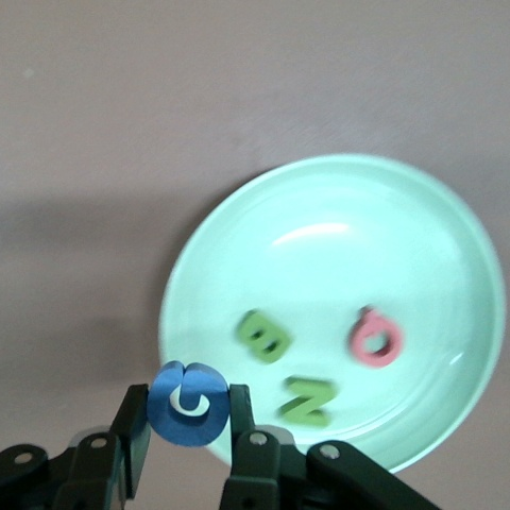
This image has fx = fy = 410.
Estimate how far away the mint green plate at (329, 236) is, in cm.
24.4
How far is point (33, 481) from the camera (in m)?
0.10
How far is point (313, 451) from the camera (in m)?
0.11
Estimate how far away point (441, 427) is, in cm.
24.9
